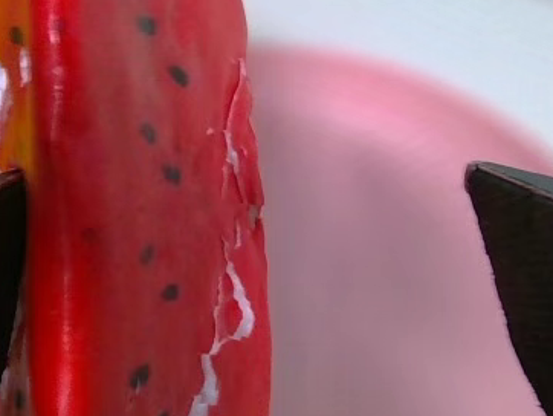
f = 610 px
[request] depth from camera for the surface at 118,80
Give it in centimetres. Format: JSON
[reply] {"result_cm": 8.6}
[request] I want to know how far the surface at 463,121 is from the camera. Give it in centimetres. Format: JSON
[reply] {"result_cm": 20.8}
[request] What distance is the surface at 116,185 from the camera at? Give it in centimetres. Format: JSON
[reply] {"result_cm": 8.5}
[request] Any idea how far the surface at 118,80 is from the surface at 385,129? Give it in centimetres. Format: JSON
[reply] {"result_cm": 13.9}
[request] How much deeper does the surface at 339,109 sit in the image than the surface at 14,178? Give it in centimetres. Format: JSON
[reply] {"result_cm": 13.2}
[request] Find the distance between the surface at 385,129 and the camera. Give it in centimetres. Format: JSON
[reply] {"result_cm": 21.1}
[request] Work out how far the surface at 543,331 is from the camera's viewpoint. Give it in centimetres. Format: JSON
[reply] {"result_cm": 8.9}
